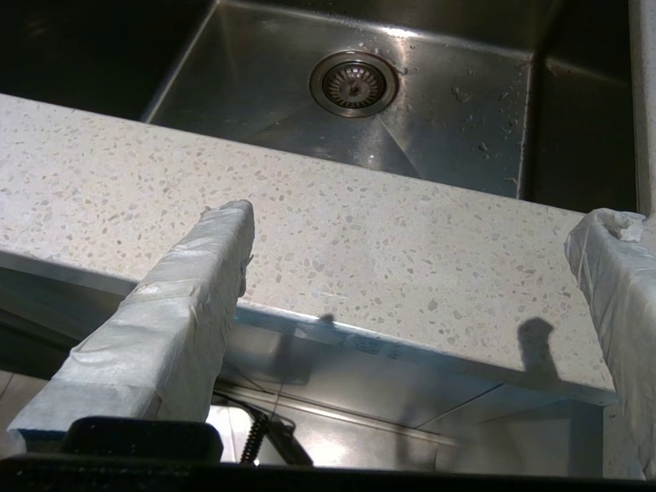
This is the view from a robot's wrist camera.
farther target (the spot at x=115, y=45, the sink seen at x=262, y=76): The sink seen at x=262, y=76.
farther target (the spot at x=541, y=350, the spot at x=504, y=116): The spot at x=504, y=116.
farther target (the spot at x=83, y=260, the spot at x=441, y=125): The spot at x=441, y=125.
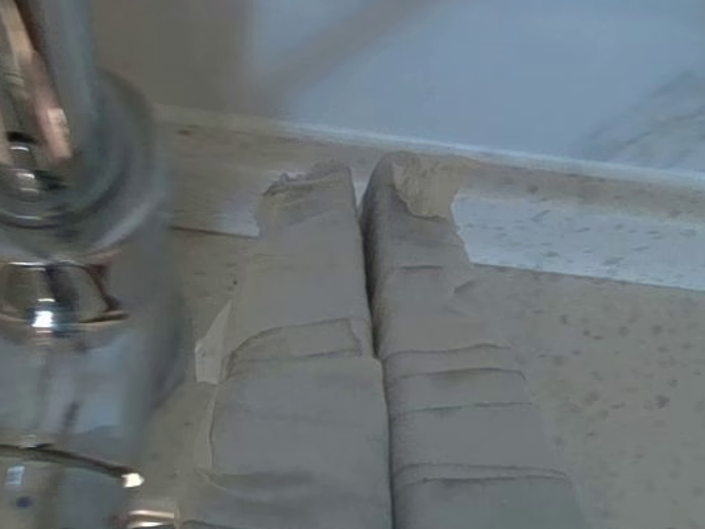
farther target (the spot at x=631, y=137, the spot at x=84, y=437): The spot at x=631, y=137.
